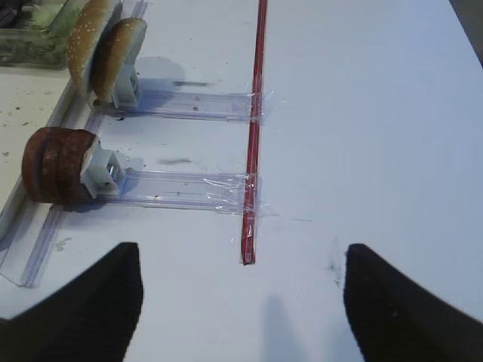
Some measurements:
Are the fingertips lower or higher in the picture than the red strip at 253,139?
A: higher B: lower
B: lower
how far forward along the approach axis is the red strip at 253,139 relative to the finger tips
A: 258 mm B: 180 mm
A: 258 mm
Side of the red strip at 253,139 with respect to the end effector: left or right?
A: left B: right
B: right
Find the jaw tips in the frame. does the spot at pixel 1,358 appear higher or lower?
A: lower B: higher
A: lower
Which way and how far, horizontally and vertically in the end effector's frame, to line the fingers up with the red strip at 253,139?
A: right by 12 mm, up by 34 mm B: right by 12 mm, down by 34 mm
B: right by 12 mm, down by 34 mm
